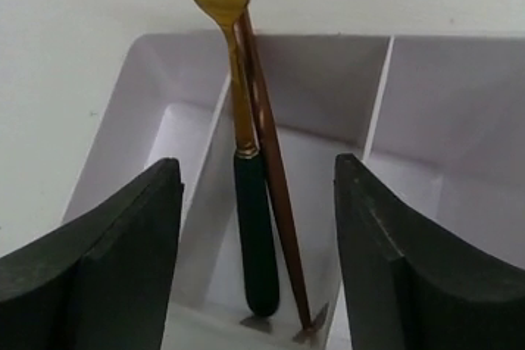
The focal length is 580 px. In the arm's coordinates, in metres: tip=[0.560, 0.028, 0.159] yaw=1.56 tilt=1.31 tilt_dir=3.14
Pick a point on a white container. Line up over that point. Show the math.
White container: pixel (459, 119)
Where the gripper would land: (268, 232)
Gap right in the picture ≈ 0.068 m
Gap up in the picture ≈ 0.031 m
Picture right, in the arm's axes = (cos(yaw), sin(yaw)) = (cos(1.56), sin(1.56)) = (0.011, 1.000)
Picture up, in the arm's axes = (-sin(yaw), cos(yaw)) = (-1.000, 0.011)
Move = gap right × picture right + gap up × picture up = 0.068 × (0.011, 1.000) + 0.031 × (-1.000, 0.011) = (-0.030, 0.068) m
Target = tip + move = (0.560, 0.028) + (-0.030, 0.068) = (0.530, 0.096) m
Distance to move = √((-0.030)² + 0.068²) = 0.074 m
Already lined up (within 0.02 m)? 0.074 ≥ 0.02, so no
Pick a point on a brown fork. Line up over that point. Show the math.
Brown fork: pixel (263, 115)
Where the gripper would land: (268, 232)
Gap right in the picture ≈ 0.000 m
Gap up in the picture ≈ 0.034 m
Picture right, in the arm's axes = (cos(yaw), sin(yaw)) = (cos(1.56), sin(1.56)) = (0.011, 1.000)
Picture up, in the arm's axes = (-sin(yaw), cos(yaw)) = (-1.000, 0.011)
Move = gap right × picture right + gap up × picture up = 0.000 × (0.011, 1.000) + 0.034 × (-1.000, 0.011) = (-0.034, 0.000) m
Target = tip + move = (0.560, 0.028) + (-0.034, 0.000) = (0.526, 0.028) m
Distance to move = √((-0.034)² + 0.000²) = 0.034 m
Already lined up (within 0.02 m)? 0.034 ≥ 0.02, so no
